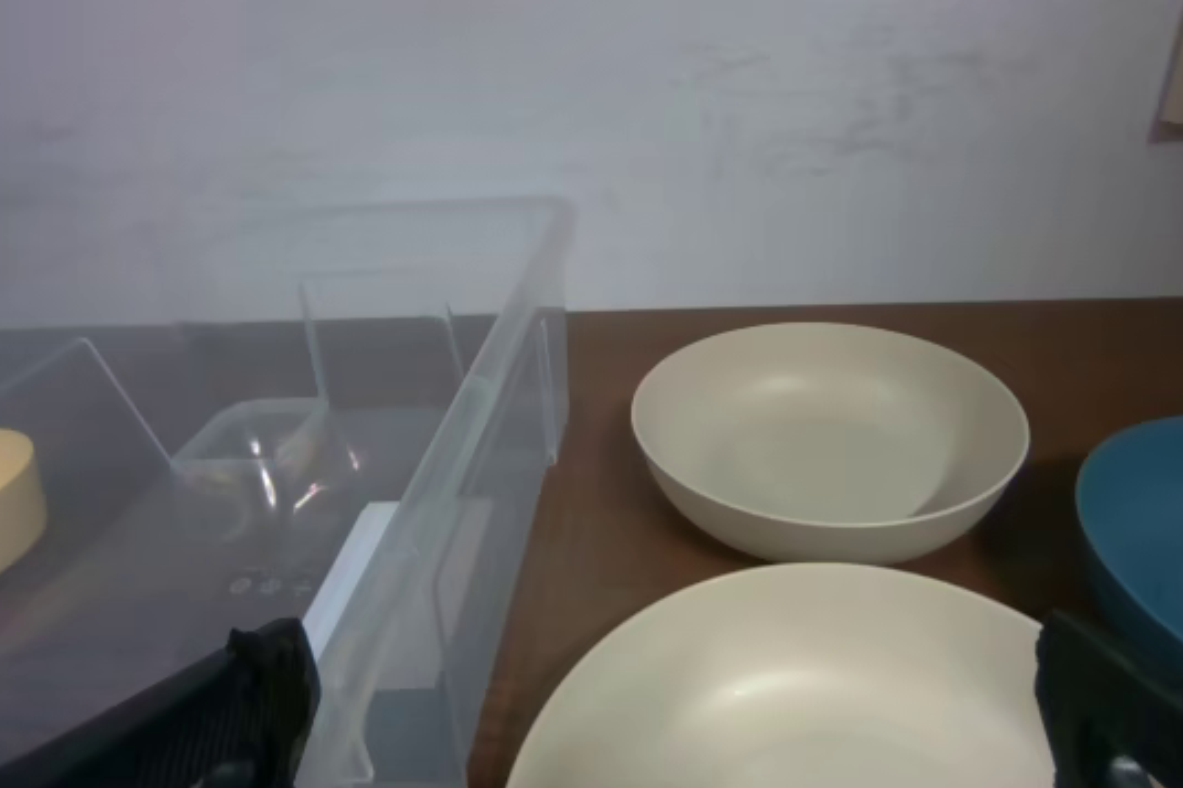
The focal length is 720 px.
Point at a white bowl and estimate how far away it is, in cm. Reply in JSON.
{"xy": [833, 438], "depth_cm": 43.4}
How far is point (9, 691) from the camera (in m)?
0.303
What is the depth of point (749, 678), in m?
0.274
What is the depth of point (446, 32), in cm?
53.0
